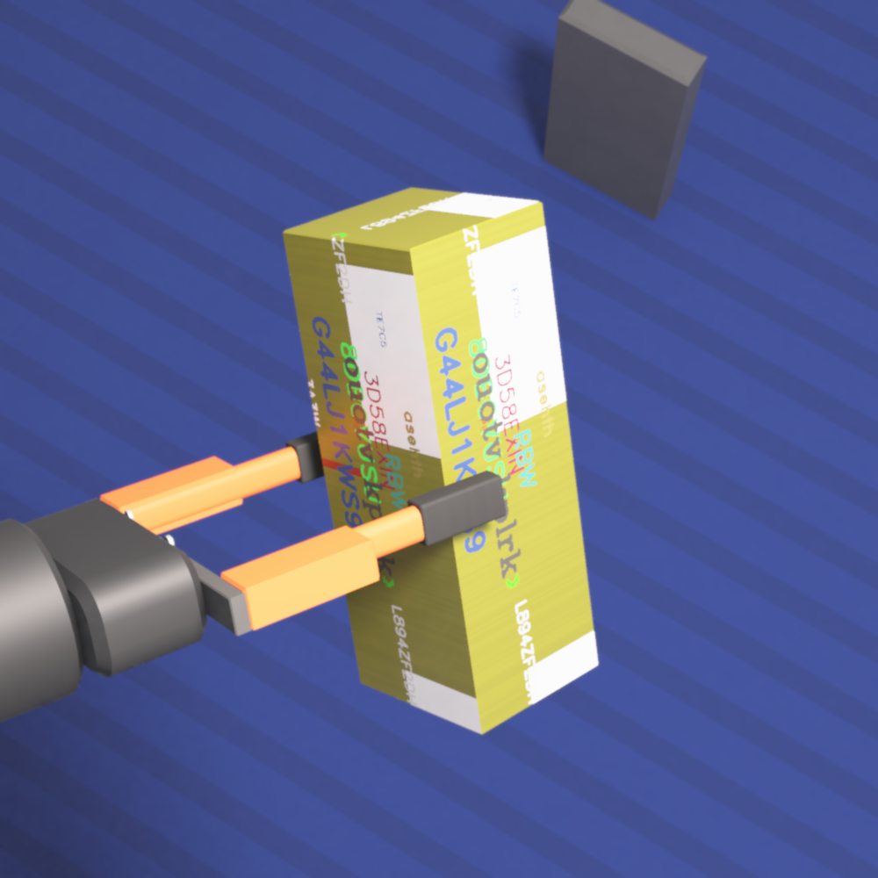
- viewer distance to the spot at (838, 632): 161 cm.
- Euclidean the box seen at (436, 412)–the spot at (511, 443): 4 cm.
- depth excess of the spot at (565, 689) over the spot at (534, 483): 92 cm.
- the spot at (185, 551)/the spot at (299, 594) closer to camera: The spot at (299, 594).
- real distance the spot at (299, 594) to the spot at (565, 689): 102 cm.
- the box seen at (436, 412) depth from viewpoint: 64 cm.
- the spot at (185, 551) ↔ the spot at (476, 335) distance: 103 cm.
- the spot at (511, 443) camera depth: 67 cm.
